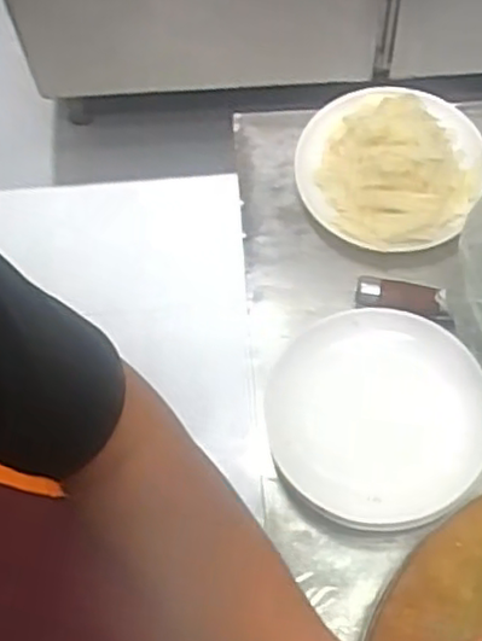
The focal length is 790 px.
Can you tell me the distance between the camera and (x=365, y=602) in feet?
2.03

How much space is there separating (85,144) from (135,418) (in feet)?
6.01

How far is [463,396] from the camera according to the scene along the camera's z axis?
0.67 meters

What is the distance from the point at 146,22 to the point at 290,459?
1287 millimetres

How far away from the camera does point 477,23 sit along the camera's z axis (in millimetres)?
1665

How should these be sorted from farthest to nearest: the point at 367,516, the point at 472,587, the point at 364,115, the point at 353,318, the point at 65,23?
the point at 65,23
the point at 364,115
the point at 353,318
the point at 367,516
the point at 472,587

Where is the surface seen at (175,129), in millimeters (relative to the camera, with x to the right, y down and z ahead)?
(-153, -459, 1995)

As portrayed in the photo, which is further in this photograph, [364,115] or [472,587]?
[364,115]

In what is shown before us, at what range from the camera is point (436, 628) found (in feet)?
1.76

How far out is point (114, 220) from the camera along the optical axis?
6.315ft

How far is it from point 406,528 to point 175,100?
152.4cm

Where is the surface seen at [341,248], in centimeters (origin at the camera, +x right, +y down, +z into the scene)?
(10.1, -7.2, 79.7)

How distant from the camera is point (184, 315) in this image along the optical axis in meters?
1.89

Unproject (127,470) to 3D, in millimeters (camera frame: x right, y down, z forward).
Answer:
(-57, 76, 400)

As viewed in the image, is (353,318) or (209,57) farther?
(209,57)

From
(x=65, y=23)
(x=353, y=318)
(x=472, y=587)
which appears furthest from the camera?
(x=65, y=23)

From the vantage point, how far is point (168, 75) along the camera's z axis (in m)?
1.78

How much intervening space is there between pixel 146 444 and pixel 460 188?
493 millimetres

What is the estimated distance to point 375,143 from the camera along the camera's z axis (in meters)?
0.79

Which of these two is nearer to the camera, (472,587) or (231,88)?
(472,587)

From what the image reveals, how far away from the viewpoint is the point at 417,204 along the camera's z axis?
0.77 metres

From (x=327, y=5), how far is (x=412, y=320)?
3.922 ft

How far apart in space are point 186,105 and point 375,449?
143.8cm
